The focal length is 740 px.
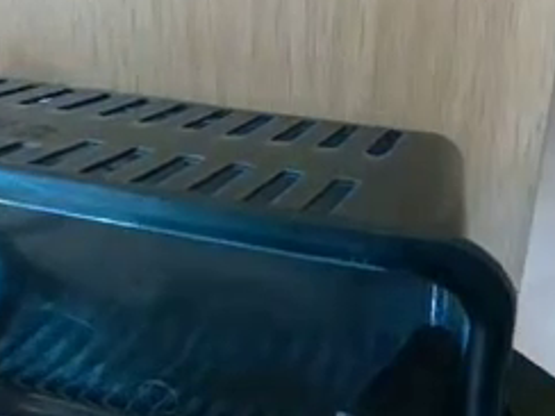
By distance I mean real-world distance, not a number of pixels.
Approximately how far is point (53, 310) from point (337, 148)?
0.325ft

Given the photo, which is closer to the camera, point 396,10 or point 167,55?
point 396,10

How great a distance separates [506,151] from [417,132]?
1.8 cm

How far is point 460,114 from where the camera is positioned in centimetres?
13.6

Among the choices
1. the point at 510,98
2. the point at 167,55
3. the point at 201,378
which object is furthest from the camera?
the point at 201,378

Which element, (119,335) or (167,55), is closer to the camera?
(167,55)

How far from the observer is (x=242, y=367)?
16.9 centimetres

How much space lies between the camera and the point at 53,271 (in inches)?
6.93

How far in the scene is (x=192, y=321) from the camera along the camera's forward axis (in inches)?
6.63

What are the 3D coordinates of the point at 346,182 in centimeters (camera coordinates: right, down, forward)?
(0.9, -0.3, 9.3)

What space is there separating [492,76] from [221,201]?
69 millimetres

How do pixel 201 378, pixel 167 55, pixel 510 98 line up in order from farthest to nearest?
1. pixel 201 378
2. pixel 167 55
3. pixel 510 98

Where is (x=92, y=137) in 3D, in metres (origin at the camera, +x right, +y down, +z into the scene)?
(-0.026, -0.010, 0.112)

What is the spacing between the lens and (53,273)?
0.578ft

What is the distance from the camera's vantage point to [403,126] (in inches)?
5.53

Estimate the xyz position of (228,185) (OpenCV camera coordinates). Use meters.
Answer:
(-0.005, -0.003, 0.091)

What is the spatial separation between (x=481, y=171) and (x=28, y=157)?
0.265ft

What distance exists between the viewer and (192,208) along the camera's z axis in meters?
0.083

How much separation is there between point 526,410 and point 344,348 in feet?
0.278

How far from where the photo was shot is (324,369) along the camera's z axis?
0.161 m

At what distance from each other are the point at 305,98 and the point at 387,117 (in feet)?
0.055

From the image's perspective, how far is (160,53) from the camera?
153 millimetres
